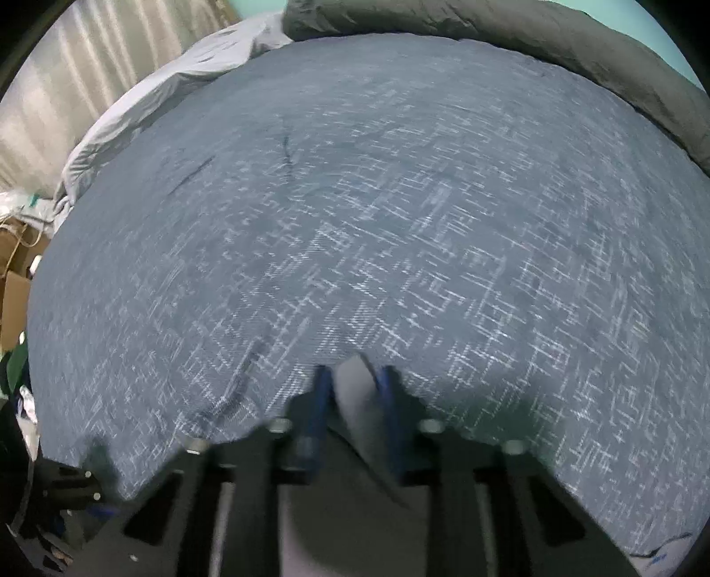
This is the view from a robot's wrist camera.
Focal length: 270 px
Query: Where along the depth axis is pixel (170, 121), counting from the camera? A rough figure will do. Reply in plain English.
Result: From where the picture was taken, pixel (170, 121) is about 40 centimetres away.
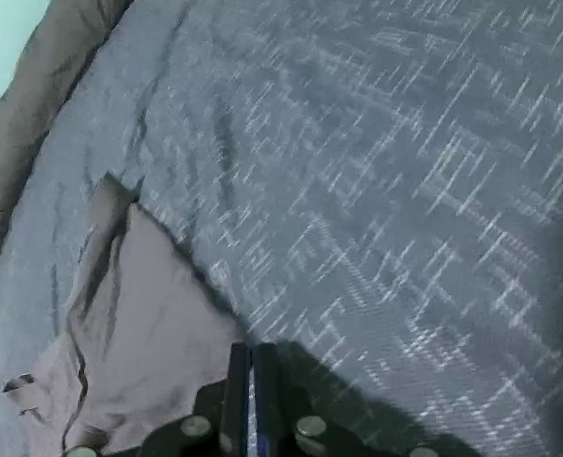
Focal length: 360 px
Query: Where along the depth axis is pixel (44, 436), counting from the camera? A rough figure will do. Reply in plain English.
Result: From where the picture was taken, pixel (44, 436) is about 27 centimetres away.
